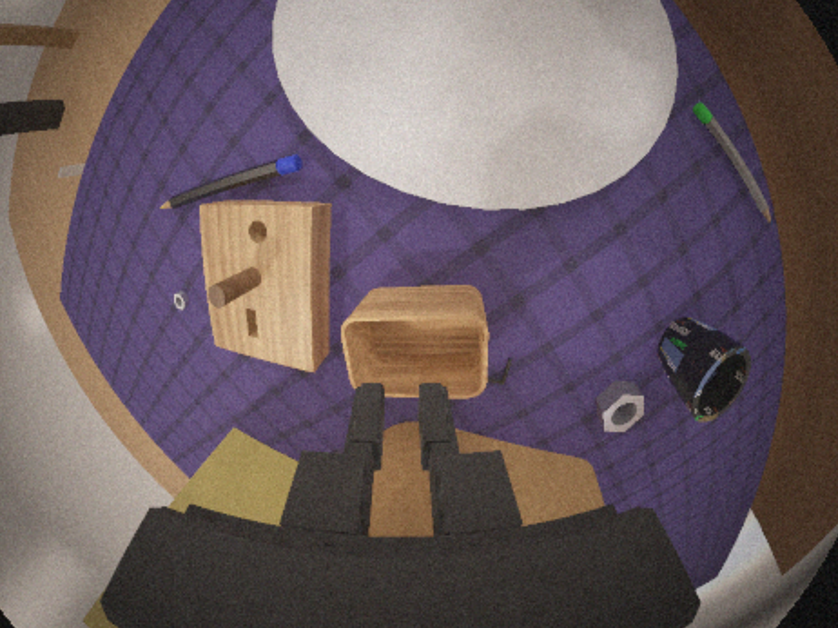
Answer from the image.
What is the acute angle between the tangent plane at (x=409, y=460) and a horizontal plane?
90 degrees
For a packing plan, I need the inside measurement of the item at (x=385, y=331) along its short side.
4.1 centimetres
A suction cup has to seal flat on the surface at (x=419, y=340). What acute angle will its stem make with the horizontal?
90 degrees
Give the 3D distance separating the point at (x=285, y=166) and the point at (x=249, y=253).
5.3 centimetres
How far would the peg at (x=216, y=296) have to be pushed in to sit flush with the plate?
3.3 centimetres
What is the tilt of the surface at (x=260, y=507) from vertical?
0 degrees
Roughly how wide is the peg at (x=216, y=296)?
1.2 centimetres
